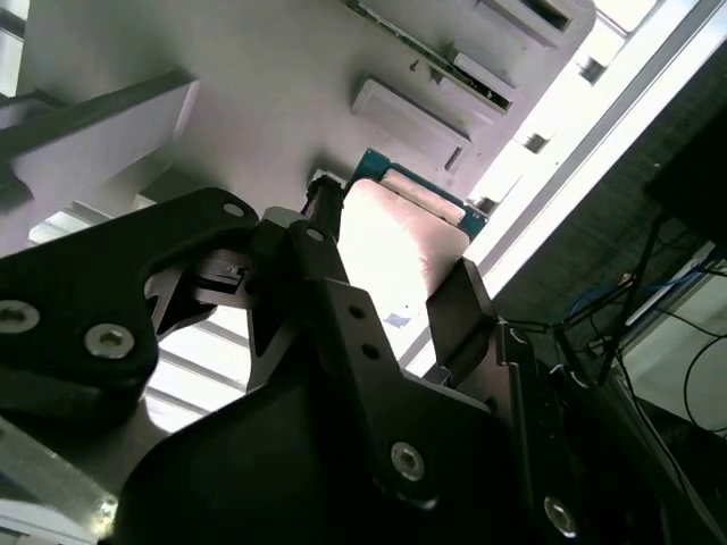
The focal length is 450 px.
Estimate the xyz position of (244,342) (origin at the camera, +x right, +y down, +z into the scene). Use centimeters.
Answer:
(-7.9, 5.0, 30.4)

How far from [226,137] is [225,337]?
13.8 centimetres

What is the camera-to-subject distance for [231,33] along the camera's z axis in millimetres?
199

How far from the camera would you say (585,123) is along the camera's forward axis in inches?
8.70

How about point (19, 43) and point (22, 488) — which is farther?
point (19, 43)

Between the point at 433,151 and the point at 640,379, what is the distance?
132.3 cm

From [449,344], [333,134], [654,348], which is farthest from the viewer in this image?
[654,348]

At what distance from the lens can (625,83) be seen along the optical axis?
0.692 ft

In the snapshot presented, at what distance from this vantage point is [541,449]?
0.080m

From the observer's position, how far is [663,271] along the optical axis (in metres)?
1.194

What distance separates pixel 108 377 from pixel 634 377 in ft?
4.746

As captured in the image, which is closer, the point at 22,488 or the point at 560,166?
the point at 22,488

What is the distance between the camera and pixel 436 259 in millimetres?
150

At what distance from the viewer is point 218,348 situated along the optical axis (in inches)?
11.95

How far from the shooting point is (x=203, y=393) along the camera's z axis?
1.070ft

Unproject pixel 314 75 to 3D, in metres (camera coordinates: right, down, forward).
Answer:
(-0.022, -0.089, 0.207)

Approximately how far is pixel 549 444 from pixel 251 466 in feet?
0.177

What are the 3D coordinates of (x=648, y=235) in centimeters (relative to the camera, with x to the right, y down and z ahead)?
(75.2, -8.8, 117.2)

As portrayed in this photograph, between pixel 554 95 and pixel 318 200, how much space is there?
14.6 centimetres

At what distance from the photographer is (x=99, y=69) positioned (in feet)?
0.687

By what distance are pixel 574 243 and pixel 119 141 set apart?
121.9cm

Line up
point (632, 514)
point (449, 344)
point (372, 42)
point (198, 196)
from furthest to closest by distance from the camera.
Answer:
point (372, 42) → point (449, 344) → point (198, 196) → point (632, 514)

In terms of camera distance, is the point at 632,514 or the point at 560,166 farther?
the point at 560,166
